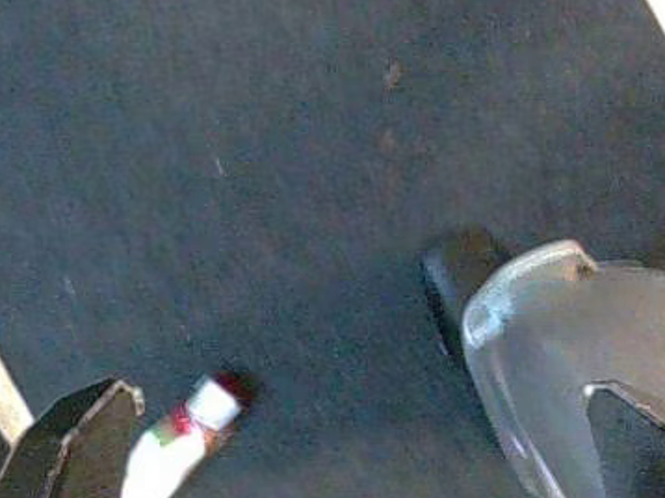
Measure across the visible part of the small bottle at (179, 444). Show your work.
Real span ≈ 5.0 cm
Endpoints: (157, 422), (198, 463)
Span in the image = √((198 − 157)² + (463 − 422)²) = 58 px
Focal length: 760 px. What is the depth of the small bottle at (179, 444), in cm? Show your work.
Distance = focal length × real span ÷ span in the image = 760 × 5.0 ÷ 58 = 65.5 cm
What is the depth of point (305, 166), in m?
0.631
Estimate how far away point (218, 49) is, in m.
0.635
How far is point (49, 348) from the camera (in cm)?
67.4
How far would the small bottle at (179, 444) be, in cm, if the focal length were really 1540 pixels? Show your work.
Distance = focal length × real span ÷ span in the image = 1540 × 5.0 ÷ 58 = 132.8 cm
